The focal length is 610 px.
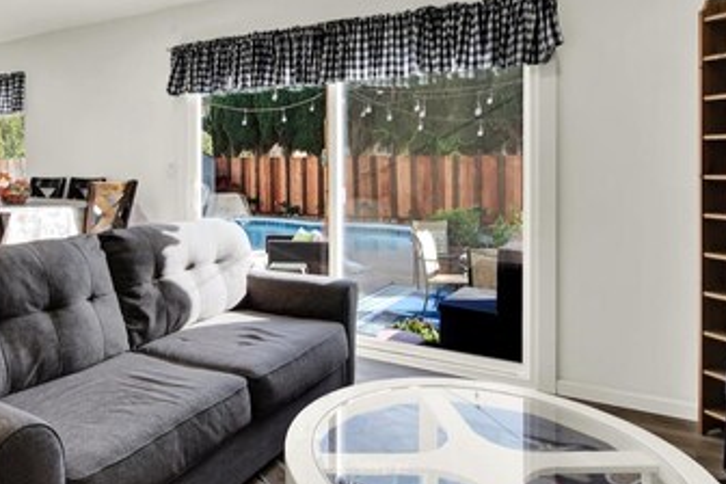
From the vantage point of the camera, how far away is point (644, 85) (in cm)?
306

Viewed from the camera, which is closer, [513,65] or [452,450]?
[452,450]

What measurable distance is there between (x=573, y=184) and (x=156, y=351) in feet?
7.08

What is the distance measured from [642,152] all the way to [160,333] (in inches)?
92.5

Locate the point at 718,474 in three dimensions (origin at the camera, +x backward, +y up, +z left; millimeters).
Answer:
(-2696, -842, -1284)

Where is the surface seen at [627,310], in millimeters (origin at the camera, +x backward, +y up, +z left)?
(-3238, -298, -1210)

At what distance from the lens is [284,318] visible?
9.74ft

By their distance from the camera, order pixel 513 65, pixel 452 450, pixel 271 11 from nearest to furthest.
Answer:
1. pixel 452 450
2. pixel 513 65
3. pixel 271 11

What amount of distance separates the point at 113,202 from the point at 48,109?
153 centimetres

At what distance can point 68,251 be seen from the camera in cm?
215

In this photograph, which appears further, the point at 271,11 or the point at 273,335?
the point at 271,11

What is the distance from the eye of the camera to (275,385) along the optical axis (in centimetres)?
223

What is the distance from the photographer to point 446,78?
11.7ft

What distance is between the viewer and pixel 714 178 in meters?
2.80

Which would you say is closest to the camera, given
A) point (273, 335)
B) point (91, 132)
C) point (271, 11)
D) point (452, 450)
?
point (452, 450)

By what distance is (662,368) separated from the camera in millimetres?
3216

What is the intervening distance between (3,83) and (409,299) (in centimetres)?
408

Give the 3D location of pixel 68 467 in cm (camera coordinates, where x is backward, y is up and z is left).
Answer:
(-145, -54, 71)

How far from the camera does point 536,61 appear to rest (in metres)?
3.14

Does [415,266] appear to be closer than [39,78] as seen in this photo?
Yes

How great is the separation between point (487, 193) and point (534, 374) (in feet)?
3.18

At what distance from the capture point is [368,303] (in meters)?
4.11

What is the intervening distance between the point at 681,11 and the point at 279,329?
7.53 feet
